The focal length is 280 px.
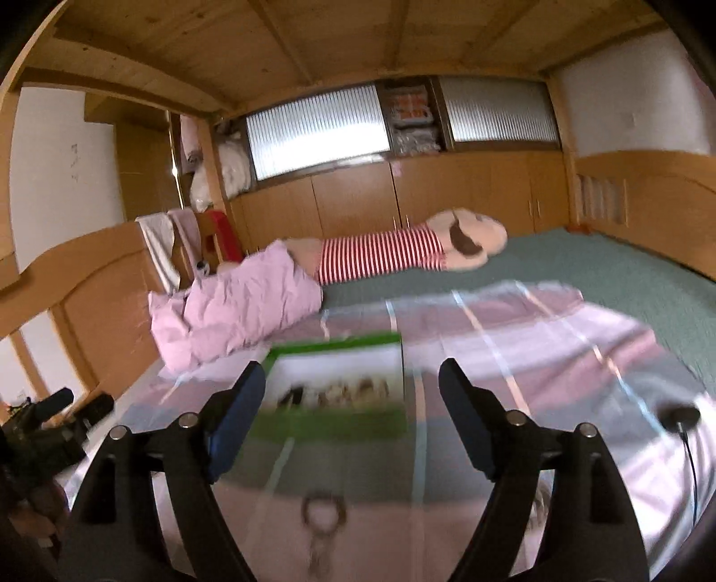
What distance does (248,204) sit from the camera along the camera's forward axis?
128.5cm

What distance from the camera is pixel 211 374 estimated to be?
2.032 feet

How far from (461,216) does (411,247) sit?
0.829ft

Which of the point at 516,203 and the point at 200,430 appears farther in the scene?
the point at 516,203

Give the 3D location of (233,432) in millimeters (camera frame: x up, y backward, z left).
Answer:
(-48, -78, 41)

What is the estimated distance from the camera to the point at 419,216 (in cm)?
127.6

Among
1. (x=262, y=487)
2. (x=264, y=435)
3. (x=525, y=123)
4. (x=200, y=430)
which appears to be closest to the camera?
(x=200, y=430)

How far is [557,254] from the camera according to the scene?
895 millimetres

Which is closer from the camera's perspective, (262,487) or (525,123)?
(262,487)

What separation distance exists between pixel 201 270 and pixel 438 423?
97.2 centimetres

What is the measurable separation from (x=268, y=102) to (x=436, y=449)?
1444mm

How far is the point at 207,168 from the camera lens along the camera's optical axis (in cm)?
115.4

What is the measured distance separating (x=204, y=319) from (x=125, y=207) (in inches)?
71.86

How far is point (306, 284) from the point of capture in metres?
0.851

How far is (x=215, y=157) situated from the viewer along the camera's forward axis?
1.150m

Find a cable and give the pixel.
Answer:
[684,436]

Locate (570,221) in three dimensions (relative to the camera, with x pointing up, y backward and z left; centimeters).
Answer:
(40.7, -120.4, -126.6)

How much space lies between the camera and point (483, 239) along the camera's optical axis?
0.987 meters
